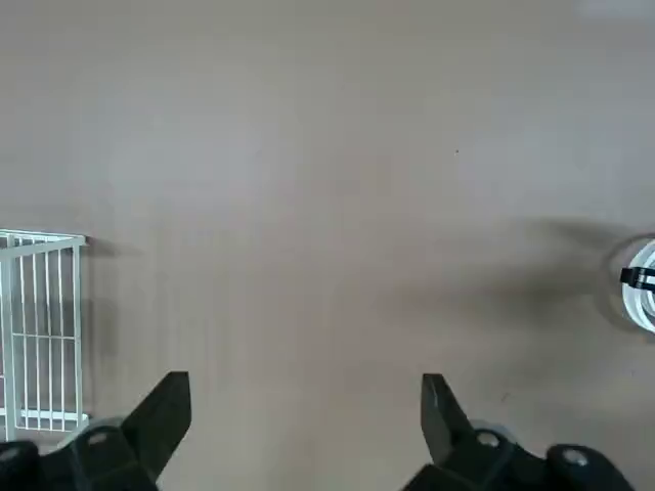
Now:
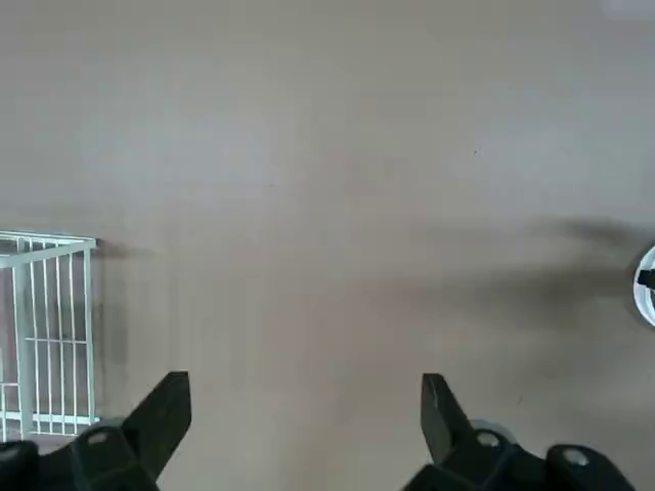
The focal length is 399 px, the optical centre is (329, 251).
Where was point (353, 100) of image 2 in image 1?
[339, 102]
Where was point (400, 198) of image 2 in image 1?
[385, 199]
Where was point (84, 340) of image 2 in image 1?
[72, 336]
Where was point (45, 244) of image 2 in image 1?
[35, 241]
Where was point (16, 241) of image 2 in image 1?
[6, 238]
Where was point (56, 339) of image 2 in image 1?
[45, 334]
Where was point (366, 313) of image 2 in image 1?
[352, 312]
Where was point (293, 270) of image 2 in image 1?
[279, 268]
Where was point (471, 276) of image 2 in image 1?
[455, 276]
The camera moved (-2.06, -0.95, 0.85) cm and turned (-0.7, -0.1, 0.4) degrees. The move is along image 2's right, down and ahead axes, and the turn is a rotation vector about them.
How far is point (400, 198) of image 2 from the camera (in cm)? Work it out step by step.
Match in image 1: (385, 199)
Lens distortion: small
Corrected for the turn = (385, 199) rotated by (0.7, 0.1, -0.4) degrees = (385, 194)
Parallax in x = 385 − 400 = -15 px
Pixels from centre = 385 − 329 = 56 px
Depth = (focal length × move right − pixels from centre × move ahead) / parallax = (399 × (-2.06) − 56 × 0.85) / (-15) = (-821.94 − 47.6) / (-15) = -869.54 / (-15) = 58.0 cm
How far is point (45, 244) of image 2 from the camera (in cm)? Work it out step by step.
Match in image 1: (35, 241)
Lens distortion: small
Corrected for the turn = (35, 241) rotated by (0.7, 0.1, -0.4) degrees = (36, 238)
Parallax in x = 36 − 45 = -9 px, too small to triangulate
Depth by eye ≈ 59.4 cm
